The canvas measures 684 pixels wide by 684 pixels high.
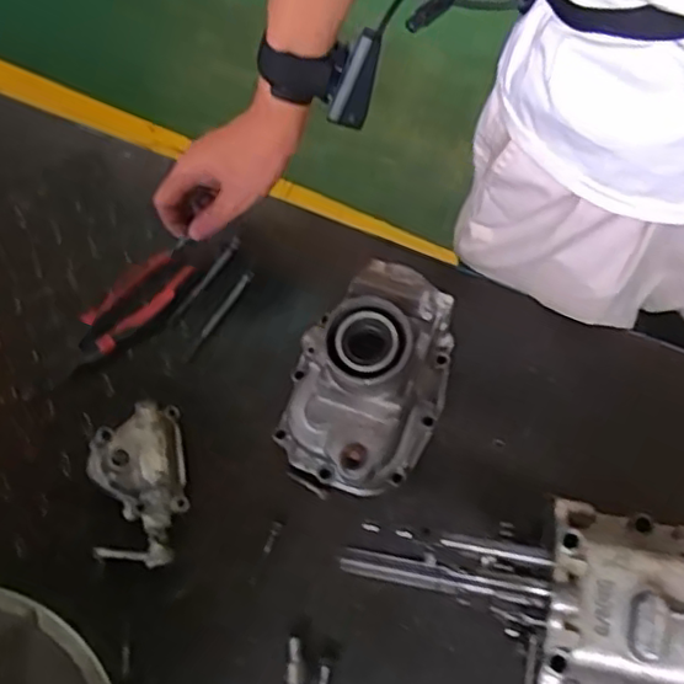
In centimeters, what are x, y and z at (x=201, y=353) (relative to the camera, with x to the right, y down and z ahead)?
(-13.0, 1.1, 66.2)

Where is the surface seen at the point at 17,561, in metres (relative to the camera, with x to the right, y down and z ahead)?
(-0.281, 0.190, 0.620)

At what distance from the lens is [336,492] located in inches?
24.69

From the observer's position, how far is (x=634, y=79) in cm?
37.4

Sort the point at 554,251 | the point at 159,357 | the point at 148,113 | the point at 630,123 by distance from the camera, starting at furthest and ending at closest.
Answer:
the point at 148,113, the point at 159,357, the point at 554,251, the point at 630,123

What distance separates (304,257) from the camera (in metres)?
0.689

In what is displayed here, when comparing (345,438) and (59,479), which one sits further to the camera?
(59,479)

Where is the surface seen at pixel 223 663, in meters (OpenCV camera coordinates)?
(-0.098, 0.265, 0.589)

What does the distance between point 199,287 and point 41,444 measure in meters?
0.200

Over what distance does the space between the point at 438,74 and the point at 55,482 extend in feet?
3.827

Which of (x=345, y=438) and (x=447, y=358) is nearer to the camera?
(x=345, y=438)

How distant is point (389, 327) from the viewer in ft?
1.685

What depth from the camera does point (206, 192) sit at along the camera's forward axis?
0.614 meters

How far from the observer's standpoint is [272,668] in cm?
58.5

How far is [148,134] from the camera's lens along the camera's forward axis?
1.561 metres

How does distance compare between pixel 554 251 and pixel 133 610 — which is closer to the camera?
pixel 554 251

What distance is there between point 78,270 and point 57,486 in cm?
20.5

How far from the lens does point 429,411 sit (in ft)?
2.004

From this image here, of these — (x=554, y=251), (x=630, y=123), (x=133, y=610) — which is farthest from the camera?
(x=133, y=610)

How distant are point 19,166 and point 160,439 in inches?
13.88

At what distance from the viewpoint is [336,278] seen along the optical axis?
694 millimetres

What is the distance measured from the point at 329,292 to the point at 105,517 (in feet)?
0.947
